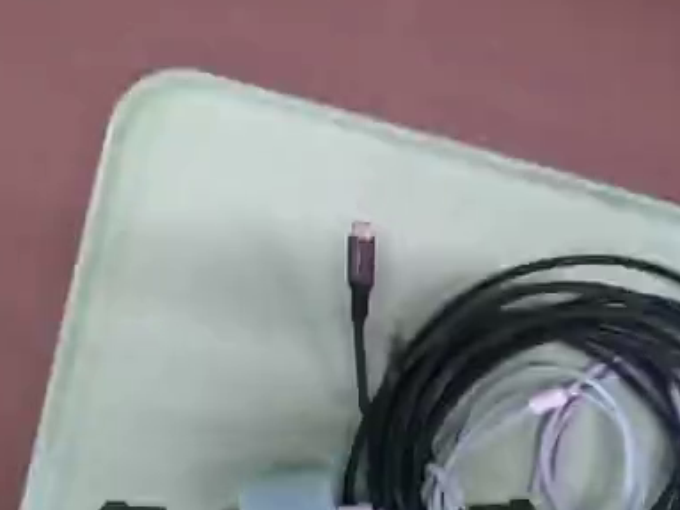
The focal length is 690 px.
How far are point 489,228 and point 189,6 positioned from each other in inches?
6.75

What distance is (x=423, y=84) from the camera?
0.322 metres

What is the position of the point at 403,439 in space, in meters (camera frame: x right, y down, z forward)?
(0.030, 0.085, 0.311)

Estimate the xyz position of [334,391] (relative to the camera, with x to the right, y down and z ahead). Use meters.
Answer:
(-0.002, 0.066, 0.326)

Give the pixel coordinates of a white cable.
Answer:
[625,480]

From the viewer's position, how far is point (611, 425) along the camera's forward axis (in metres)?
0.323

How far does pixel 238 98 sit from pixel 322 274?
9.0cm

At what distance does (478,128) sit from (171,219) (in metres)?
0.149

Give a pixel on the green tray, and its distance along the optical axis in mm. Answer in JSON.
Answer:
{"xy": [208, 311], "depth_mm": 327}

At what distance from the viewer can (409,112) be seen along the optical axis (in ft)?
1.057

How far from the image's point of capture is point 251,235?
0.325m

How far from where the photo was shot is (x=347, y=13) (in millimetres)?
322

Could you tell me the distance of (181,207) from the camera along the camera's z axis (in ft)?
1.068

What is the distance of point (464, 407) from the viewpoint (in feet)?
1.063

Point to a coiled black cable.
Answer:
(403, 418)

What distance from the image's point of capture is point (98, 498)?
0.330 metres
